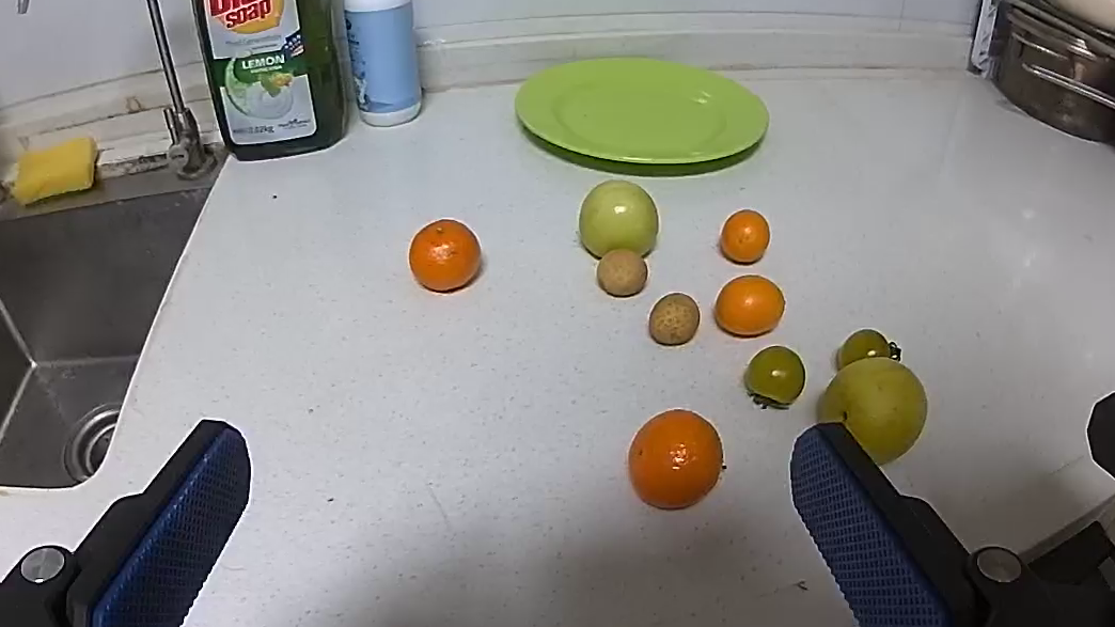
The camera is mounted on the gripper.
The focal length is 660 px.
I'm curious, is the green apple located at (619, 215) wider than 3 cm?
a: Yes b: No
a
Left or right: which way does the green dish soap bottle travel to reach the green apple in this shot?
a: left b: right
b
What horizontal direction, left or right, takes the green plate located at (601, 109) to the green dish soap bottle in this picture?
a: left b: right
a
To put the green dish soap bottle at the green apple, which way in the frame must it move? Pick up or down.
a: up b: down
b
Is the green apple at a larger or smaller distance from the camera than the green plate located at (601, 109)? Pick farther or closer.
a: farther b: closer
b
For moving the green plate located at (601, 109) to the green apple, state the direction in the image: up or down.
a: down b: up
a
